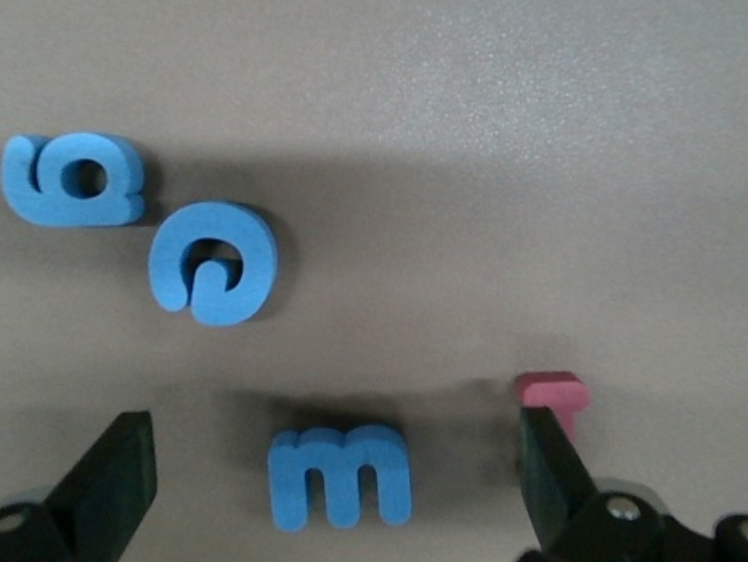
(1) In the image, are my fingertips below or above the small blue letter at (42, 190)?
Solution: The fingertips appear below the small blue letter at (42, 190) in the image.
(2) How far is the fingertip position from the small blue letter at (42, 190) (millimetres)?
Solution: The fingertips are 95 millimetres from the small blue letter at (42, 190).
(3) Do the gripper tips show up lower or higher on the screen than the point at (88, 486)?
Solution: In the photo, the gripper tips appear higher than the point at (88, 486).
